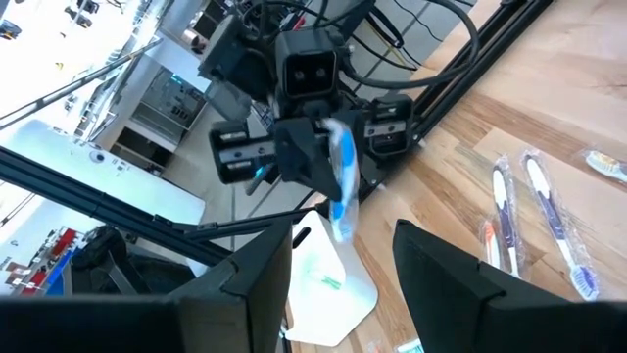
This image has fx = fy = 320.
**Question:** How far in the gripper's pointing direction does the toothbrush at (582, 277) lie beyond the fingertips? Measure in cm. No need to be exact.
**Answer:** 15 centimeters.

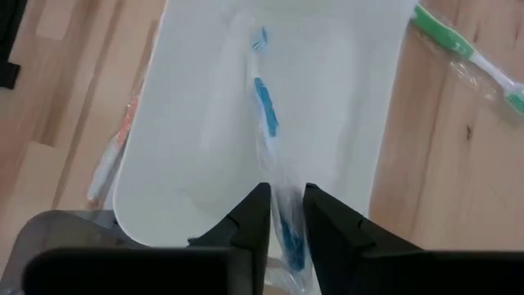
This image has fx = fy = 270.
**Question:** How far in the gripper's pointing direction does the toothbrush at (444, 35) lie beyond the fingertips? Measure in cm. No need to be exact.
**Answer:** 12 centimeters.

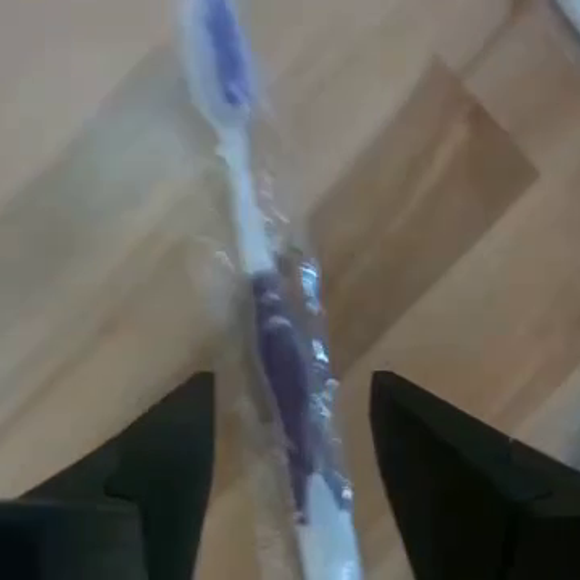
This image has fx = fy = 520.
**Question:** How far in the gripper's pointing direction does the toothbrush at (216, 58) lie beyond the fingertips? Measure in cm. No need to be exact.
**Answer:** 4 centimeters.

